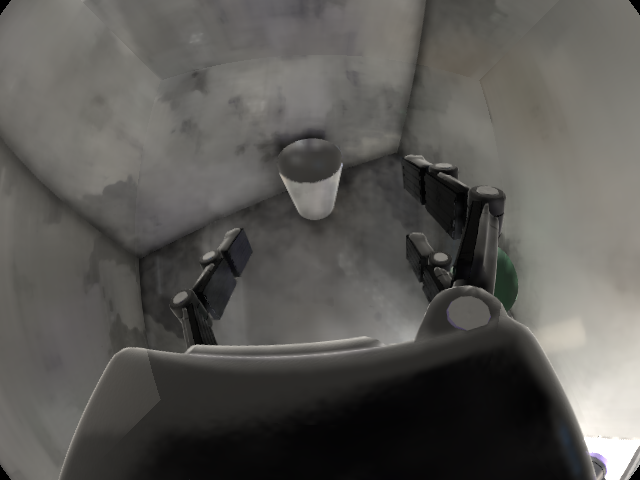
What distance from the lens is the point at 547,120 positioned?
106 millimetres

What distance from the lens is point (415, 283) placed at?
0.805 feet

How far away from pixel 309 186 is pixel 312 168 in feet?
0.23

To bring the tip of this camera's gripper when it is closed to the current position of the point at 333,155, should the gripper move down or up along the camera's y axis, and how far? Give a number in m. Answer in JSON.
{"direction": "up", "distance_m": 0.089}

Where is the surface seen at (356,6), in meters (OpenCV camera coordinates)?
(0.032, -0.208, 0.134)

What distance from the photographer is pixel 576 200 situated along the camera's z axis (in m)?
0.11

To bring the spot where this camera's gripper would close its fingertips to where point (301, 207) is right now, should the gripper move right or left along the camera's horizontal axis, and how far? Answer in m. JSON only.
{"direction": "left", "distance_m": 0.024}

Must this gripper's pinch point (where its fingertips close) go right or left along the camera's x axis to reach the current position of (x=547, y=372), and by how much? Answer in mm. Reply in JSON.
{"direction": "right", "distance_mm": 28}

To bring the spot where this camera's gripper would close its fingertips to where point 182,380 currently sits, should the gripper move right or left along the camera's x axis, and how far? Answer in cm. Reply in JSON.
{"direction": "left", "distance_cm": 2.5}

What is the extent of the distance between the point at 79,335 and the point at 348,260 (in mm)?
298

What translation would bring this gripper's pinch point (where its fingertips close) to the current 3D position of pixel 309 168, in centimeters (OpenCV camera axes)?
(-1.5, -8.3, 13.2)

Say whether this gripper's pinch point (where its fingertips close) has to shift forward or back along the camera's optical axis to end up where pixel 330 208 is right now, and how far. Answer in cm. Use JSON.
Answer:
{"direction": "forward", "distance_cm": 13.4}

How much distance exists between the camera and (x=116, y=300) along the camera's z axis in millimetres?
200

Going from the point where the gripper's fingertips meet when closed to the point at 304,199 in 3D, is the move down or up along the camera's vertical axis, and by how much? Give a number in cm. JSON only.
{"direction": "up", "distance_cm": 3.8}

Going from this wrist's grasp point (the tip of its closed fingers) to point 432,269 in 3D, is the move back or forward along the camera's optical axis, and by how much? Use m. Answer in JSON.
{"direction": "back", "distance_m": 0.027}

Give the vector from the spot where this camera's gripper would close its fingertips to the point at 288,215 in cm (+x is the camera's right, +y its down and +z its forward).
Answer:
(-4.2, -2.6, 14.8)

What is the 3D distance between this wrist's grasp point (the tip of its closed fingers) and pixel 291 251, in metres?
0.13

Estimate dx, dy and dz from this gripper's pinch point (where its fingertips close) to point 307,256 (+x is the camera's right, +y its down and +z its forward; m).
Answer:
(-0.017, 0.023, 0.121)

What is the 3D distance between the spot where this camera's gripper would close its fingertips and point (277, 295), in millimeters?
131

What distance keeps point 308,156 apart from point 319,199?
60mm
